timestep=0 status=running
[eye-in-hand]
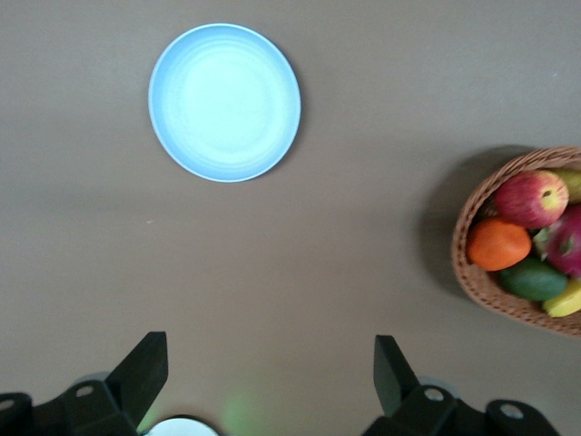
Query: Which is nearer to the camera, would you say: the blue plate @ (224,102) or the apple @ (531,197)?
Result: the apple
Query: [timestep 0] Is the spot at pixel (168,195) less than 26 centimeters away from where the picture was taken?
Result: no
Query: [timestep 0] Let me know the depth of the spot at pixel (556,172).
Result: 44.8 centimeters
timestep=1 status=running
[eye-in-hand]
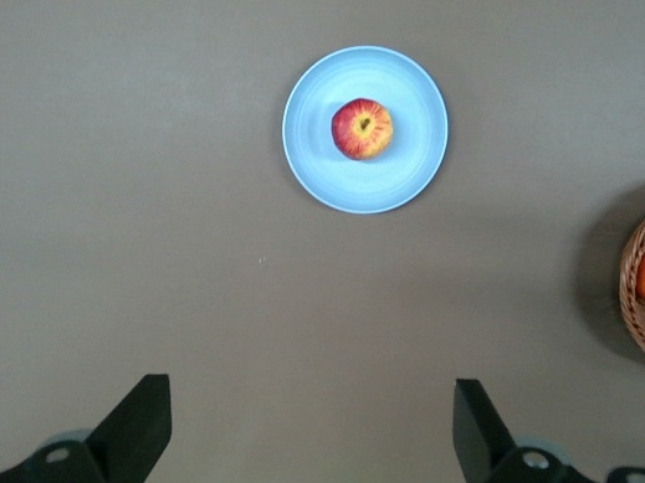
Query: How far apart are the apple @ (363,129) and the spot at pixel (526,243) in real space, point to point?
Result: 26.7 centimeters
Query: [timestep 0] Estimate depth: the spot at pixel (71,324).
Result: 60.7 centimeters
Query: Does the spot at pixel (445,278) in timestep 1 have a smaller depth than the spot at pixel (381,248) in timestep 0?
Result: no
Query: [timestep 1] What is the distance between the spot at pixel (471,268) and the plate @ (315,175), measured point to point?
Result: 23.7 centimeters
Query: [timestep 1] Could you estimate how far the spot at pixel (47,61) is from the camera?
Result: 61.0 centimeters
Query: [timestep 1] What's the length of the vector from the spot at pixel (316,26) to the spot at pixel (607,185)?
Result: 41.5 centimeters
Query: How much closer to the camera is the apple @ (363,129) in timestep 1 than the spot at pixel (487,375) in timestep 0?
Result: 8.4 centimeters
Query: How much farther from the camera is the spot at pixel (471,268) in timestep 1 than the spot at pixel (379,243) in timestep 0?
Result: 8.2 centimeters
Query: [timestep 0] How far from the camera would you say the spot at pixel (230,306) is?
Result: 58.4 centimeters
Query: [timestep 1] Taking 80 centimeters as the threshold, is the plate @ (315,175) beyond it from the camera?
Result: no
